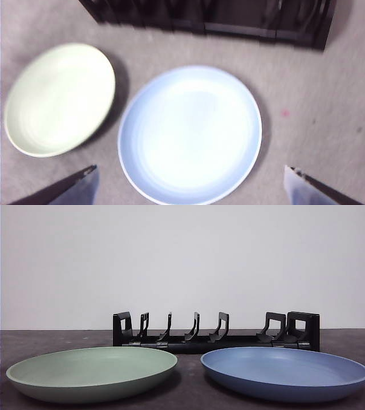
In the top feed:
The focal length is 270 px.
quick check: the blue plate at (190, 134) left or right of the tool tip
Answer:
In this image, the blue plate at (190, 134) sits on the gripper's left.
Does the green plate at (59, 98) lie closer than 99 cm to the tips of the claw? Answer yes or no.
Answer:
yes
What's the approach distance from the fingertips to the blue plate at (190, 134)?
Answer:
To be level with the blue plate at (190, 134), the gripper must still advance 23.8 cm.
